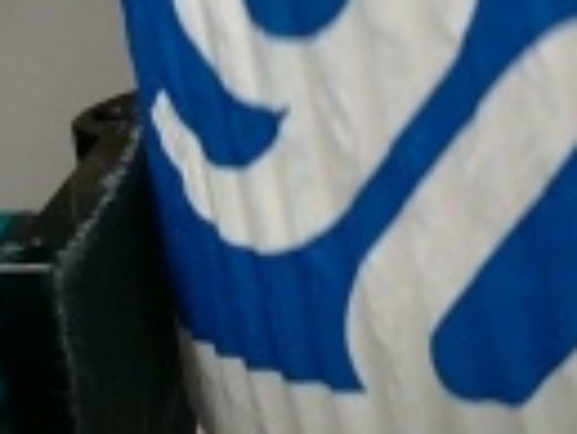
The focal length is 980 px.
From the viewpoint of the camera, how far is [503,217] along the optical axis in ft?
0.231

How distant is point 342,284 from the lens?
76mm

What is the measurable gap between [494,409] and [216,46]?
1.40 inches

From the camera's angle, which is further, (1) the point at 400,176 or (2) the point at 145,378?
(2) the point at 145,378

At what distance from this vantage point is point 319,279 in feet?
0.253

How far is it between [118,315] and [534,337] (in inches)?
1.44

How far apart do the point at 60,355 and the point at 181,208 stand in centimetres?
1.6

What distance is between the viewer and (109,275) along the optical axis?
0.086 m

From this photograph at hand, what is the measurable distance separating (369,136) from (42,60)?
1394 millimetres

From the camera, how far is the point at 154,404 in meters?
0.095

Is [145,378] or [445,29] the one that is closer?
[445,29]

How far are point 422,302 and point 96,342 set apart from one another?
0.028 m

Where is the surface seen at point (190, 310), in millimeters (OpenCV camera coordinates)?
(-9, 8, 91)

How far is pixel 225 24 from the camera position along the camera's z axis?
7.2cm

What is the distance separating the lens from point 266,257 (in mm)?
79

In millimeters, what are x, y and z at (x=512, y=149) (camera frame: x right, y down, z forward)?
(16, -5, 68)

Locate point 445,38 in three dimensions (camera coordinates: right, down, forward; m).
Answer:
(0.011, -0.012, 0.066)

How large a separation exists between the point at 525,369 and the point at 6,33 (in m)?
1.474

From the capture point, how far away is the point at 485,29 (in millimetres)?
65

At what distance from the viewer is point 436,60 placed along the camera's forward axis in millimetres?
67
